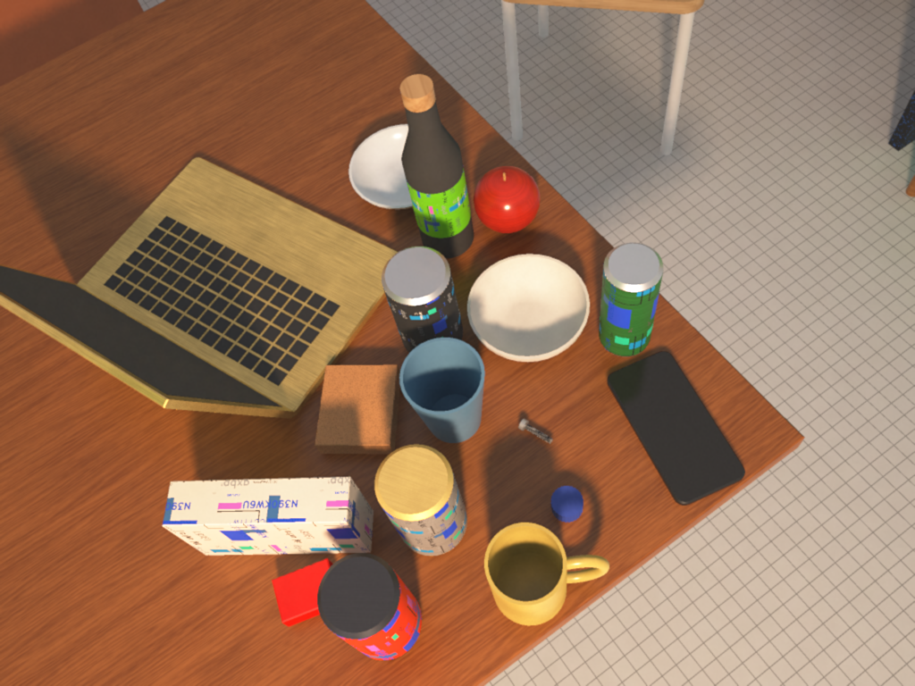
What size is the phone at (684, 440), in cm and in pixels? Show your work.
True size ≈ 14.9 cm
Opposite edges: (637, 360), (714, 492)
Size in pixels = sqrt((714 - 637)^2 + (492 - 360)^2) = 153 px
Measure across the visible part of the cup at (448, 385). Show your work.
True size ≈ 10.0 cm
Opposite edges: (419, 345), (479, 426)
Size in pixels = sqrt((479 - 419)^2 + (426 - 345)^2) = 101 px
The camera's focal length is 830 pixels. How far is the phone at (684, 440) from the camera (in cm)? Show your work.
Distance from the camera = focal length * true size / size in pixels = 830 * 14.9 / 153 = 80.8 cm
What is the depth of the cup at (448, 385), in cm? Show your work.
Distance from the camera = focal length * true size / size in pixels = 830 * 10.0 / 101 = 82.2 cm
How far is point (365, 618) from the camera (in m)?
0.635
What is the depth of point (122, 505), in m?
0.835
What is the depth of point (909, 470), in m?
1.640
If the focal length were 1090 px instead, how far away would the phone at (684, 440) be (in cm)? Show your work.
Distance from the camera = focal length * true size / size in pixels = 1090 * 14.9 / 153 = 106.2 cm
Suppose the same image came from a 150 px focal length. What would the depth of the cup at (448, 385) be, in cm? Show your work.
Distance from the camera = focal length * true size / size in pixels = 150 * 10.0 / 101 = 14.9 cm
